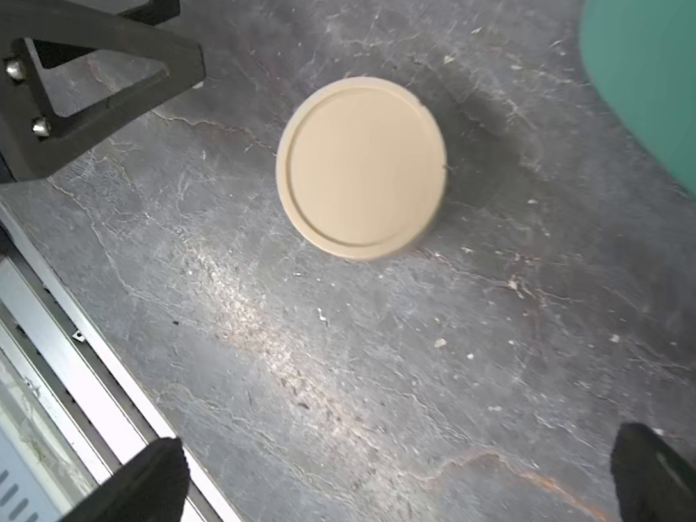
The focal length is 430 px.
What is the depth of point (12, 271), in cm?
29.6
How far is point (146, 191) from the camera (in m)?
0.288
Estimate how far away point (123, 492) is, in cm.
7.7
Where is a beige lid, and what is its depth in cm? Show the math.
Location: (364, 154)
Edges: (278, 151), (444, 184)
Apparent size = √((444 − 278)² + (184 − 151)²) = 169 px
True size ≈ 7.9 cm
Depth = focal length × true size ÷ apparent size = 430 × 7.9 ÷ 169 = 20.1 cm
